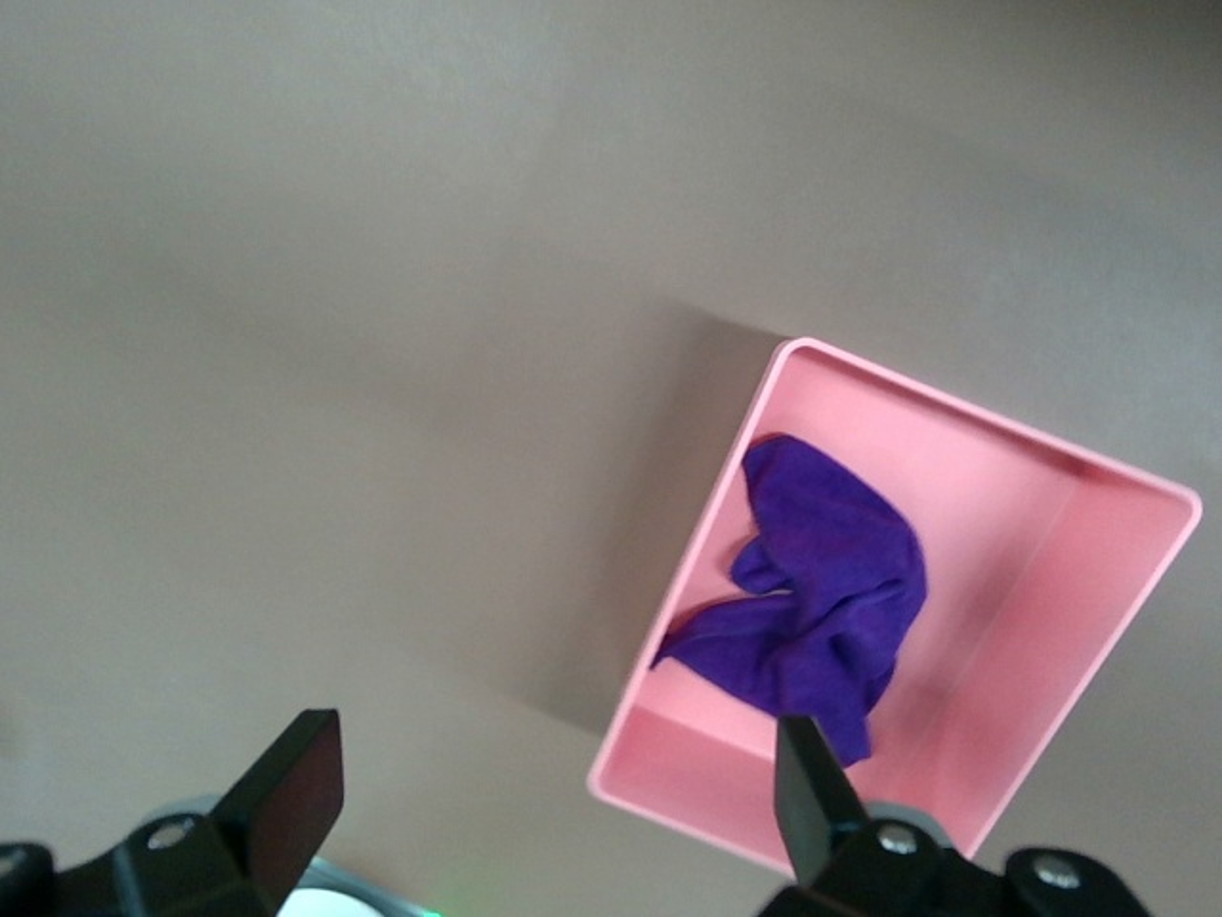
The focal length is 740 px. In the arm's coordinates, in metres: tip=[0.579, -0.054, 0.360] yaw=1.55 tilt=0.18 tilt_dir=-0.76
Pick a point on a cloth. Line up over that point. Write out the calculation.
Cloth: at (829, 572)
Spot straight below the gripper: (658, 419)
Offset right in the image ≈ 0.114 m
Offset up in the image ≈ -0.088 m
Image right, in the arm's axes = (cos(yaw), sin(yaw)) = (cos(1.55), sin(1.55)) = (0.021, 1.000)
Image up, in the arm's axes = (-sin(yaw), cos(yaw)) = (-1.000, 0.021)
Move = offset right × image right + offset up × image up = 0.114 × (0.021, 1.000) + (-0.088) × (-1.000, 0.021) = (0.090, 0.112) m
Goal = tip + move = (0.579, -0.054) + (0.090, 0.112) = (0.669, 0.058) m
Length of the move = √(0.090² + 0.112²) = 0.144 m
Already lined up (within 0.02 m)? 0.144 ≥ 0.02, so no
